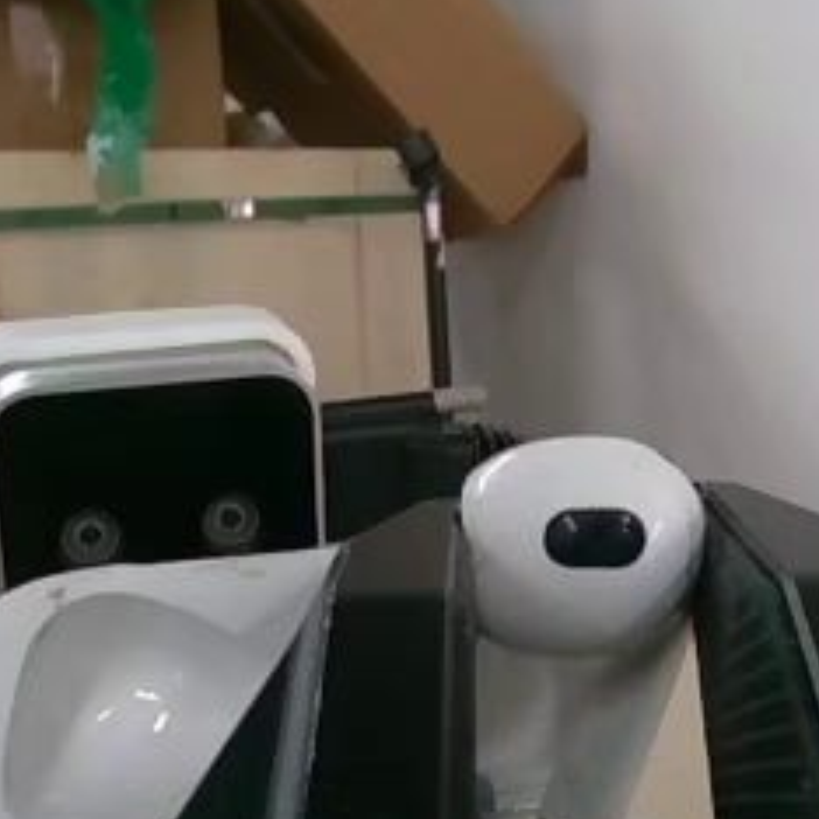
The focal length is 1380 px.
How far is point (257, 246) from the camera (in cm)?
107.8
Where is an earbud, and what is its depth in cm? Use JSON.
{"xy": [582, 530], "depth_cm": 9.5}
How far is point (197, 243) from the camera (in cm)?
105.8
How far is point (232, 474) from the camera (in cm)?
17.6
